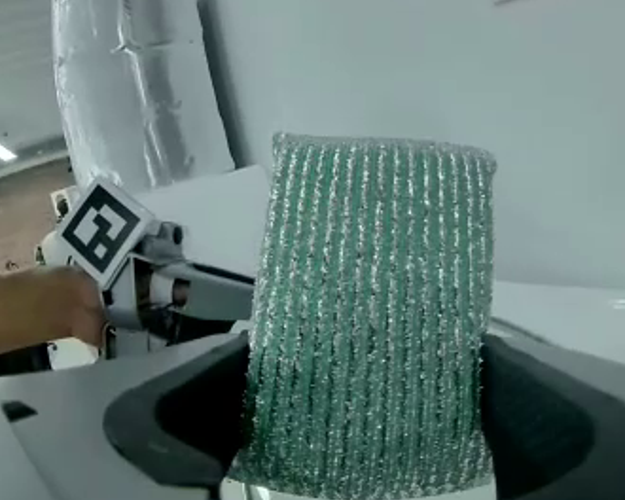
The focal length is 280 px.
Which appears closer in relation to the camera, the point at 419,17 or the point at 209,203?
the point at 419,17

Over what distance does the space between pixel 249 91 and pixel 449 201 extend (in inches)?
28.39

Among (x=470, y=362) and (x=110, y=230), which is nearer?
(x=470, y=362)

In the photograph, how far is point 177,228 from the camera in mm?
272

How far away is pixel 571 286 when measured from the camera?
10.98 inches

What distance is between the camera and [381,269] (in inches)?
3.27

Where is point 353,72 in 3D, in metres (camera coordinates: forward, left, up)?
(0.415, -0.061, 0.295)

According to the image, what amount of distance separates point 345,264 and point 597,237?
0.352m

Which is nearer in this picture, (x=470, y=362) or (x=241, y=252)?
(x=470, y=362)

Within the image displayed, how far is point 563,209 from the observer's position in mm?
259

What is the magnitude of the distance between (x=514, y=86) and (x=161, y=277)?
0.415 metres

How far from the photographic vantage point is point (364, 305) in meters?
0.082

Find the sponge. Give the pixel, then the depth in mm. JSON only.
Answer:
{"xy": [374, 298], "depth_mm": 82}

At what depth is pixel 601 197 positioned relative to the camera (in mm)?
219

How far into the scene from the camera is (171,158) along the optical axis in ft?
1.997

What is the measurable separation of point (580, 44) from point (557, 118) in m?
0.089

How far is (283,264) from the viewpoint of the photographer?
87 mm

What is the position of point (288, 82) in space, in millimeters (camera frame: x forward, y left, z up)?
(534, 59, 345)
